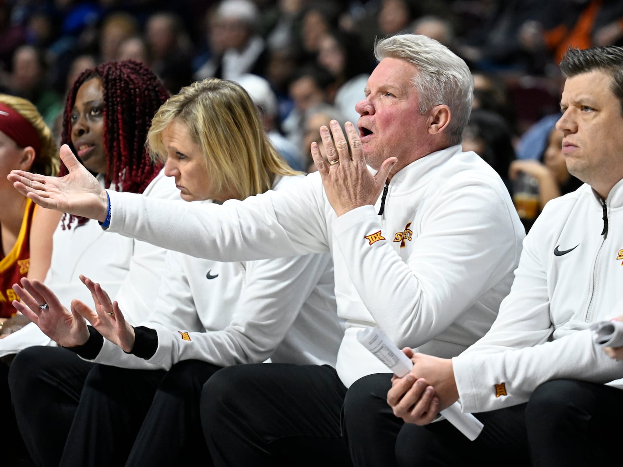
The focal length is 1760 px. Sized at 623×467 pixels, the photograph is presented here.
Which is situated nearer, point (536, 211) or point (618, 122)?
point (618, 122)

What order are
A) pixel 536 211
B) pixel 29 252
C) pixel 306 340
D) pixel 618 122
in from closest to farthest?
1. pixel 618 122
2. pixel 306 340
3. pixel 29 252
4. pixel 536 211

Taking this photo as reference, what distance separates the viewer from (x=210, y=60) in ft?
60.0

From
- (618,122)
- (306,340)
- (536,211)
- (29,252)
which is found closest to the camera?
(618,122)

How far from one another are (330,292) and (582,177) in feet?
5.14

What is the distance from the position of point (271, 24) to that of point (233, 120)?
11.7 m

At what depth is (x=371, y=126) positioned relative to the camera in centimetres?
556

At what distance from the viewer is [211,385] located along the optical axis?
539cm

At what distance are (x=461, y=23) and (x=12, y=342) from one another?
10.5 m

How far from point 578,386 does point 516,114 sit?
30.7 feet

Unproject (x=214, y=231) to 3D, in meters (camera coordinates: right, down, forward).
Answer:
(-0.31, -0.01, 5.68)

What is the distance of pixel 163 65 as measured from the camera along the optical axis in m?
17.2

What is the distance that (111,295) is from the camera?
7038mm

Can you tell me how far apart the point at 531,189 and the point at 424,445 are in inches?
185

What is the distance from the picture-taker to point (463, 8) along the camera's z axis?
17.3 metres

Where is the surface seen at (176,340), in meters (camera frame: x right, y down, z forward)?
(-0.44, 0.35, 5.72)

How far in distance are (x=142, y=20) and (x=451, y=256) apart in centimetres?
1530

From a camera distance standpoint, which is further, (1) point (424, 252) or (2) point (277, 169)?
(2) point (277, 169)

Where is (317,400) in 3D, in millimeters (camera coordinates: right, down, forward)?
(18, 528, 5563)

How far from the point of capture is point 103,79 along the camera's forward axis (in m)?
7.38

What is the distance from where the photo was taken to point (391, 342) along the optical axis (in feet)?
14.1

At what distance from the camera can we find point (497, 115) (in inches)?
405

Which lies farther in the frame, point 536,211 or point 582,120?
point 536,211
